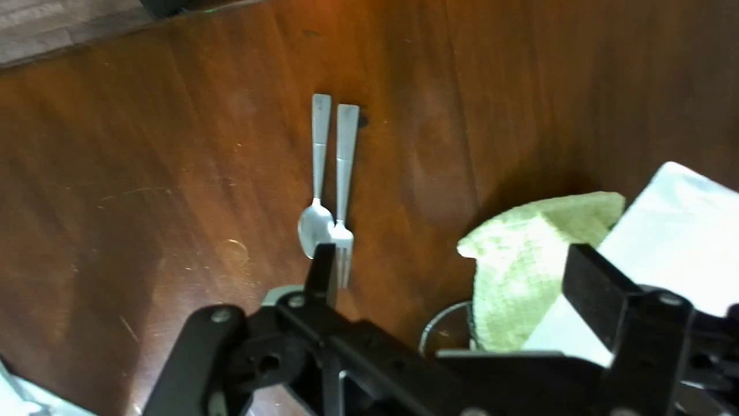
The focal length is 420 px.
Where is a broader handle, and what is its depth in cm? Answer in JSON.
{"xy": [347, 113], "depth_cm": 39.1}
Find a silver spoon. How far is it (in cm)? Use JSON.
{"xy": [316, 218], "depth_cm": 43.0}
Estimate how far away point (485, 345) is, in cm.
47.7
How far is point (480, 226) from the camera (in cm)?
43.7
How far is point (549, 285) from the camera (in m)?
0.405
